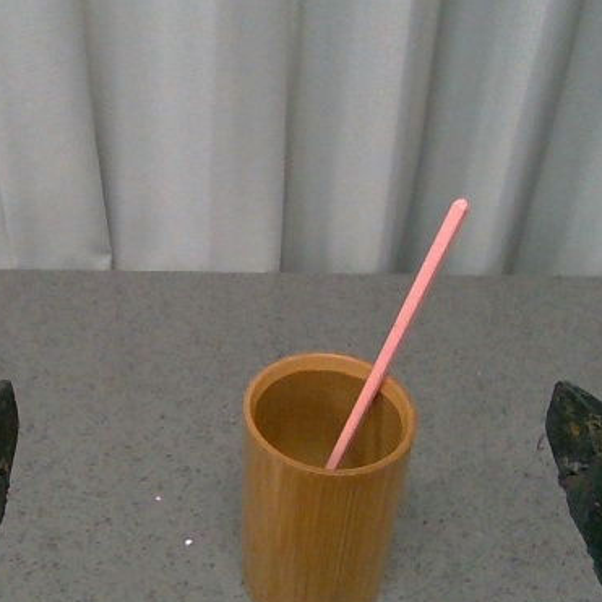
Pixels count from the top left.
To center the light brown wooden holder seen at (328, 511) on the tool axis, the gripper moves 42 mm to the right and 177 mm down.
